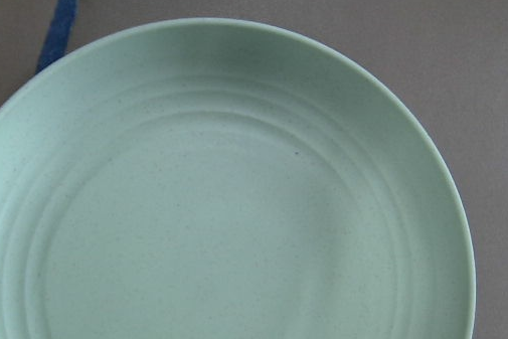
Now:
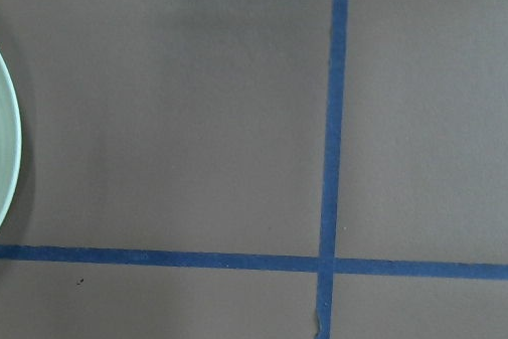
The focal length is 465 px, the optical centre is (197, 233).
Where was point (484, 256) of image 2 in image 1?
out of view
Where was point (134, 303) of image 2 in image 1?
out of view
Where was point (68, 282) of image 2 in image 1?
out of view
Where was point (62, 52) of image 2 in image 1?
[479, 235]
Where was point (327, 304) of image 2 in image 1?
out of view
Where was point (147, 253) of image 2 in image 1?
out of view
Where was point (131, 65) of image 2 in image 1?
out of view
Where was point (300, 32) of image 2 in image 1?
out of view
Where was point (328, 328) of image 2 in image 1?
out of view
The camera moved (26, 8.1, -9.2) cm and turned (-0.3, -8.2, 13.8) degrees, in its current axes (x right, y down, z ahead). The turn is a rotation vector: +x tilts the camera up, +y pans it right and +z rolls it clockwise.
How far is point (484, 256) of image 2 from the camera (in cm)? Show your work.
Same point in image 1: out of view, so can't triangulate
Depth ≈ 30.0 cm
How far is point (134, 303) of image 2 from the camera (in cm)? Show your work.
Same point in image 1: out of view, so can't triangulate
Depth ≈ 30.6 cm
